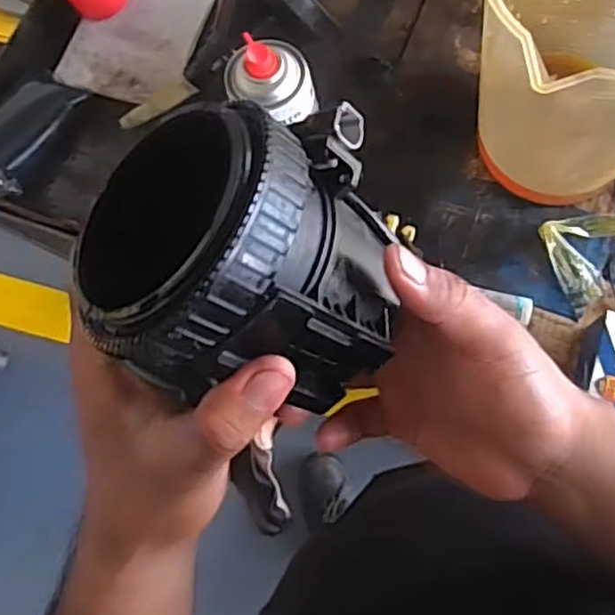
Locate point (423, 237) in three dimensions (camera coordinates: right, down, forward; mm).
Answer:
(115, -70, 642)

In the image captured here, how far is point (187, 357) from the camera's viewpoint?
23.4 centimetres

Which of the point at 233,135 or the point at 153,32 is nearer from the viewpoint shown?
the point at 233,135

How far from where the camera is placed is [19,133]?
0.753 m

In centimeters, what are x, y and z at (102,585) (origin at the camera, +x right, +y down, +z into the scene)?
(-7.8, 10.6, 30.1)

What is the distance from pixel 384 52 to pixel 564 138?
28.5 centimetres

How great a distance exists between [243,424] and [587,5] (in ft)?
1.775

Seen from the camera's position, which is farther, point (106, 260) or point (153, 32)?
point (153, 32)

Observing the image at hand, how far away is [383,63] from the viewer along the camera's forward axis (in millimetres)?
704

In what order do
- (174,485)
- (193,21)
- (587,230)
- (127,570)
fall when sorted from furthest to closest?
1. (193,21)
2. (587,230)
3. (127,570)
4. (174,485)

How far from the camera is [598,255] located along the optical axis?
2.047ft

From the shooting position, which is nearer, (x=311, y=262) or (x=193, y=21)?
(x=311, y=262)

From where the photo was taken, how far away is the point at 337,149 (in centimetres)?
24.7

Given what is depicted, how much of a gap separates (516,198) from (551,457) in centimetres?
42.5

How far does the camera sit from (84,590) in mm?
309

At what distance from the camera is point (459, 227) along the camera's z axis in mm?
649

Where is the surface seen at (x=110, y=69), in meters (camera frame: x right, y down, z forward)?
(-0.224, -0.278, 0.778)

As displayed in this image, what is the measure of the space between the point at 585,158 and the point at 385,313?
1.242 ft

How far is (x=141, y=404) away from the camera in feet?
0.902

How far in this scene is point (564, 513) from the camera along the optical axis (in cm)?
30.4

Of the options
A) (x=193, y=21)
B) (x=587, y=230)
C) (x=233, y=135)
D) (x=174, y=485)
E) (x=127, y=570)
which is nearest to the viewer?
(x=233, y=135)

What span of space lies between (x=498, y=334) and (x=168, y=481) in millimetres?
133

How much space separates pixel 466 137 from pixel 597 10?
0.589 feet
